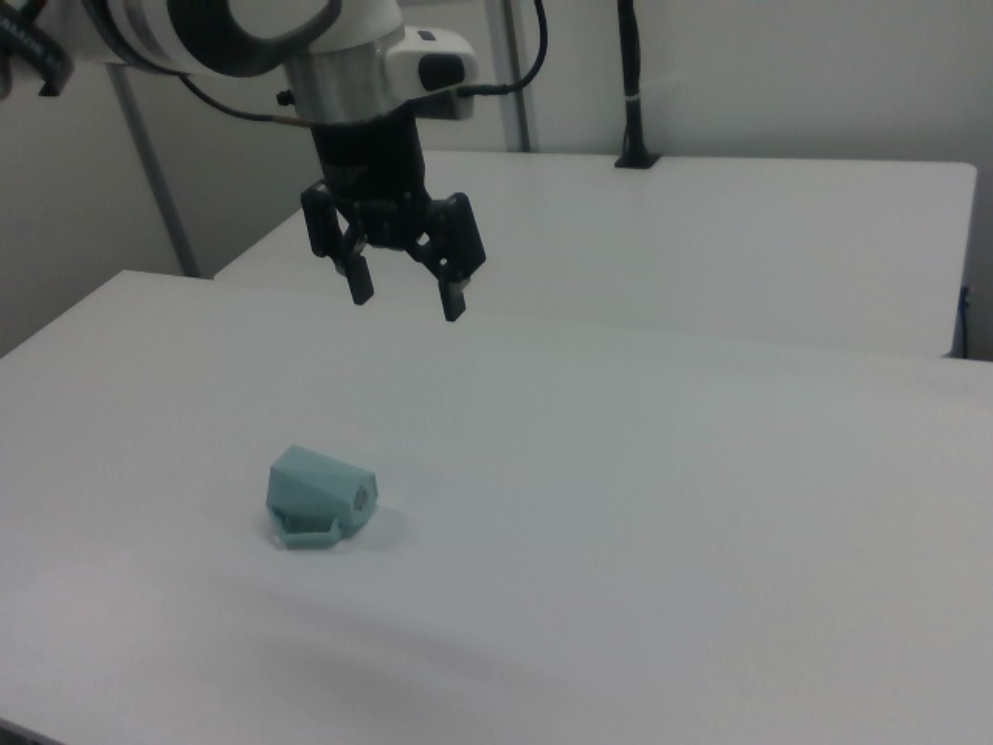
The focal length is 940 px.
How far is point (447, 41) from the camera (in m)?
0.656
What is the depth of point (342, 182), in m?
0.668
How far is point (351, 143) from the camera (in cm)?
64.7
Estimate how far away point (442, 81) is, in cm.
64.3
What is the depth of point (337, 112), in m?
0.628
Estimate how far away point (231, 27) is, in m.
0.523
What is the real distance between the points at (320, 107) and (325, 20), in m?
0.071
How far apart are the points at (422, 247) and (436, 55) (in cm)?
13.8
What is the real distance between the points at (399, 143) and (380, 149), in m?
0.015
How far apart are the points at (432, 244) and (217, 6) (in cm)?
24.0
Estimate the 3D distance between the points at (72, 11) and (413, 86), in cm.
21.3
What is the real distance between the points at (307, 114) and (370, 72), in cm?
5.5
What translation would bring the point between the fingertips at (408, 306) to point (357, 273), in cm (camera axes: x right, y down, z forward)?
-4.2, -2.7, 0.4
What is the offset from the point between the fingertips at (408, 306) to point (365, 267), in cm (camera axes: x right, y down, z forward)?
-3.7, -3.3, 1.1
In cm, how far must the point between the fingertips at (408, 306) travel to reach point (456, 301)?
5.7
